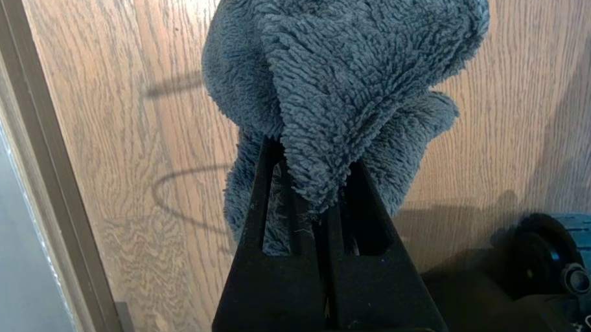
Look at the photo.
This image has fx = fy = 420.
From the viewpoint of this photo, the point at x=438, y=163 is 52.7 cm away.
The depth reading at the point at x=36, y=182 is 44.1 cm.
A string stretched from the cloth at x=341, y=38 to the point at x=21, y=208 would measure 45.6 cm.
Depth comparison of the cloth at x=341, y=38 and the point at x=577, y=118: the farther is the point at x=577, y=118.
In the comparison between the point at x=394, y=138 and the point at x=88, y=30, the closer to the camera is the point at x=394, y=138.
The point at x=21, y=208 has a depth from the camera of 43.0 cm.
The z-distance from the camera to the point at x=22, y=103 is 41.3 cm.
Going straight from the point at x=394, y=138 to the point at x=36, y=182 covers 44.4 cm.
